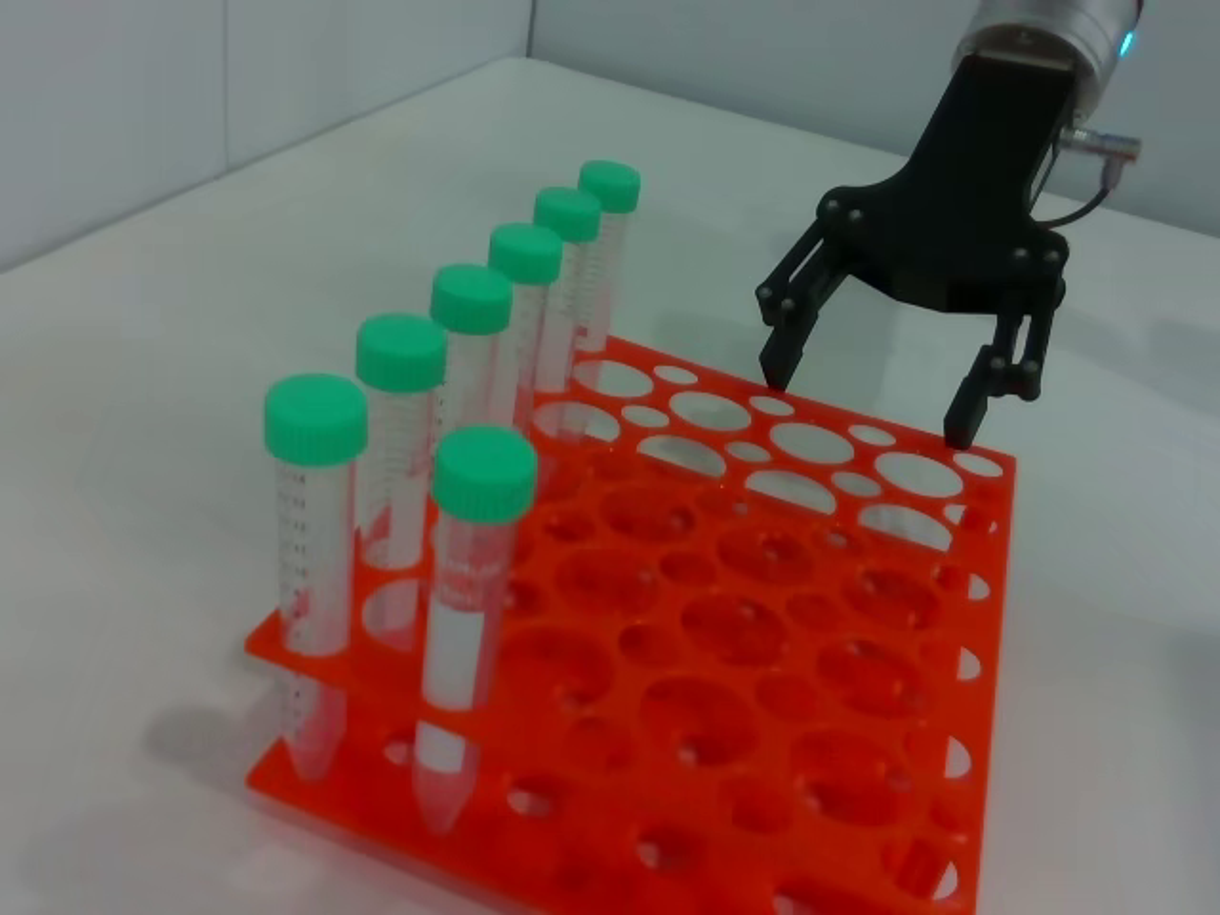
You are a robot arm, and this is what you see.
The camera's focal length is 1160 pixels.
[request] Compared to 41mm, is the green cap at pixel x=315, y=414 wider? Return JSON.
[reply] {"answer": false}
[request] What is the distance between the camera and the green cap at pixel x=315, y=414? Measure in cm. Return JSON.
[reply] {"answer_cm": 23.2}
